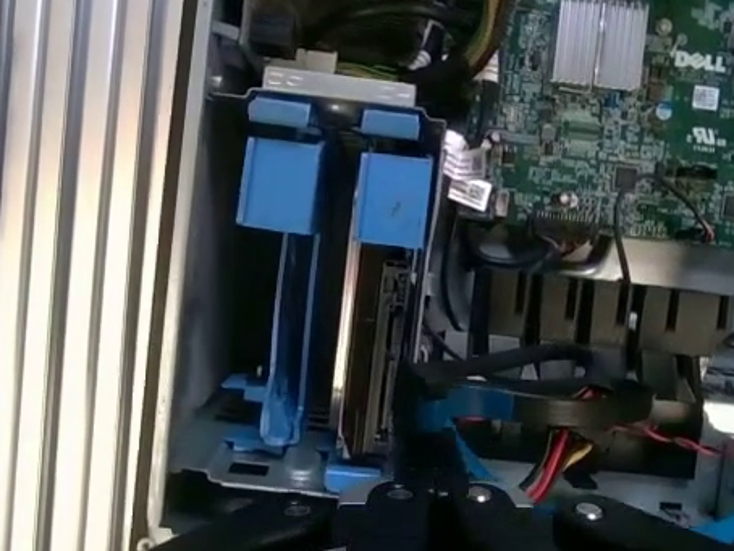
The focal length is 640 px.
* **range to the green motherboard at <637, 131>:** 31.9 cm
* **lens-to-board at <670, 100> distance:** 31.8 cm
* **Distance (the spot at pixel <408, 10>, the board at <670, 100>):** 16.3 cm
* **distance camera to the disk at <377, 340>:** 19.5 cm
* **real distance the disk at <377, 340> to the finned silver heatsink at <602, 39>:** 21.0 cm
